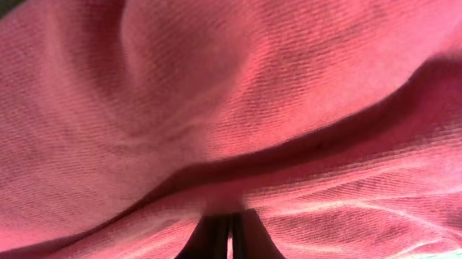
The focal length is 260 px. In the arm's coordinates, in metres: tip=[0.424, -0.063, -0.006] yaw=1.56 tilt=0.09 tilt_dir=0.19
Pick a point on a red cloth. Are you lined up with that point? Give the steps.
Red cloth: pixel (191, 89)
Spot straight below the gripper: (228, 208)
Gap right in the picture ≈ -0.011 m
Gap up in the picture ≈ 0.047 m
Picture right, in the arm's axes = (cos(yaw), sin(yaw)) = (cos(1.56), sin(1.56)) = (0.011, 1.000)
Picture up, in the arm's axes = (-sin(yaw), cos(yaw)) = (-1.000, 0.011)
Move = gap right × picture right + gap up × picture up = -0.011 × (0.011, 1.000) + 0.047 × (-1.000, 0.011) = (-0.047, -0.010) m
Target = tip + move = (0.424, -0.063) + (-0.047, -0.010) = (0.377, -0.073) m
Length of the move = √((-0.047)² + (-0.010)²) = 0.048 m
Lined up (within 0.02 m)? 0.048 ≥ 0.02, so no
